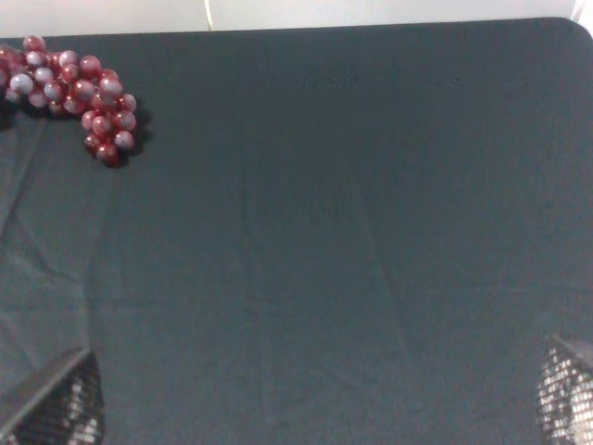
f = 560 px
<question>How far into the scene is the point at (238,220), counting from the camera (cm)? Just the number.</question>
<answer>47.6</answer>
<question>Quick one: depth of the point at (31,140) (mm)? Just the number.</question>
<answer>535</answer>
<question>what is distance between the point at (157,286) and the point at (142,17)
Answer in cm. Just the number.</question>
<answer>36.4</answer>
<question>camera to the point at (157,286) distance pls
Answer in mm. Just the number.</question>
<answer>433</answer>
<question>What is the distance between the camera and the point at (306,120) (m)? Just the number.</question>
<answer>0.559</answer>
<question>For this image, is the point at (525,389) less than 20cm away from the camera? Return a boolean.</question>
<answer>False</answer>
